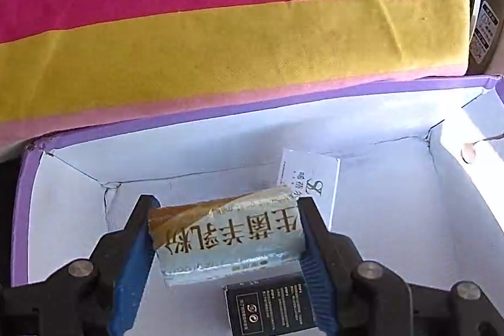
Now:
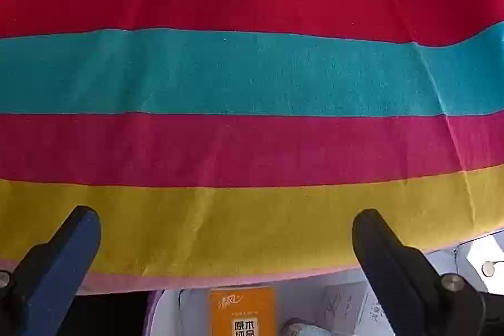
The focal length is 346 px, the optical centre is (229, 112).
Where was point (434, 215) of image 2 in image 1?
[335, 39]
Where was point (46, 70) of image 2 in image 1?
out of view
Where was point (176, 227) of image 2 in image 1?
[28, 70]
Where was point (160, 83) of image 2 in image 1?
out of view
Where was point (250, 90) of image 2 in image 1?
out of view
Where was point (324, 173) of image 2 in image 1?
[183, 1]
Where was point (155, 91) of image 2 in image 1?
out of view
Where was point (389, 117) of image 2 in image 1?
out of view
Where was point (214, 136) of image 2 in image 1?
out of view
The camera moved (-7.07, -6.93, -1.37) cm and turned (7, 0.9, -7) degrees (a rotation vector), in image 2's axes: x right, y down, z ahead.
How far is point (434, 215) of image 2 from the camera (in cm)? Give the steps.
Match in image 1: (335, 39)
Lens distortion: too large to triangulate
Depth by eye: about 17.0 cm
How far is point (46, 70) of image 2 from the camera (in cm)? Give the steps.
Match in image 1: out of view, so can't triangulate
Depth by eye: about 19.6 cm
